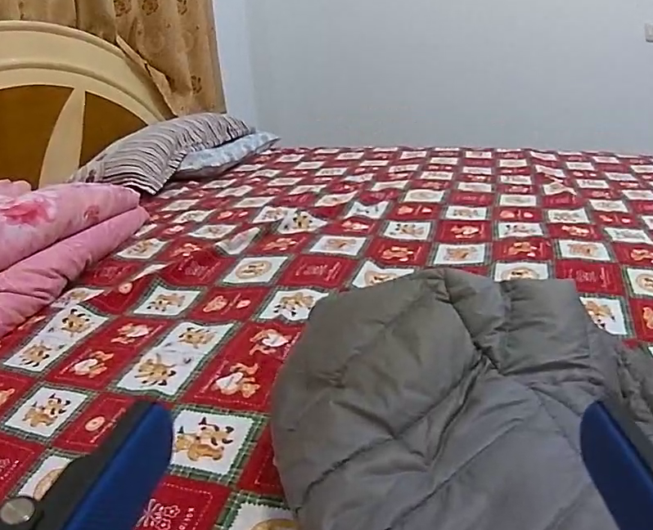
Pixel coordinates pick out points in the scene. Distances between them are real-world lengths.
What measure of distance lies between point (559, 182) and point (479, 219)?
35.0cm

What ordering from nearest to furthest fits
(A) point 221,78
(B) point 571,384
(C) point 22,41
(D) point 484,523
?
(D) point 484,523 → (B) point 571,384 → (C) point 22,41 → (A) point 221,78

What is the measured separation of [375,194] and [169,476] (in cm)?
79.1

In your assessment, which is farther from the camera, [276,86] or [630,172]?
[276,86]

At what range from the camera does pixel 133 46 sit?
164.7 cm

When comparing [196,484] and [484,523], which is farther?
[196,484]

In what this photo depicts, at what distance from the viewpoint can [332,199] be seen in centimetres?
107.1

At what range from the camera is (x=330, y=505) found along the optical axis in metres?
0.25

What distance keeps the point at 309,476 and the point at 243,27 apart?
8.228 ft

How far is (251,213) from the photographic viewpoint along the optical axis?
3.365ft

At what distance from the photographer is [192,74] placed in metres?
1.91

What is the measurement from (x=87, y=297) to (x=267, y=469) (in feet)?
1.55

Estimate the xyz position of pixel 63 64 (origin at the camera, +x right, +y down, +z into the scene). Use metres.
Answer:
(-0.803, -0.594, 1.274)

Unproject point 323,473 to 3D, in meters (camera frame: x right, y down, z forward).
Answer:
(-0.003, 0.120, 0.273)

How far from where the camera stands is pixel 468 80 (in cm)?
220.7

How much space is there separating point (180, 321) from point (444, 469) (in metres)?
0.46

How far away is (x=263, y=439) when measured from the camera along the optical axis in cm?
41.1

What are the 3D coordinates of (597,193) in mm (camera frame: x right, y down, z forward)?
(596, -159, 985)

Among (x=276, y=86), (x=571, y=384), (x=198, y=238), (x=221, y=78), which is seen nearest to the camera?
(x=571, y=384)

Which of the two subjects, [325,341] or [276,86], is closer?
[325,341]

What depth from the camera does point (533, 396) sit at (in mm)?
279

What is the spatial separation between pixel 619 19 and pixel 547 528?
2453mm

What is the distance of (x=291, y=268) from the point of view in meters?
0.74
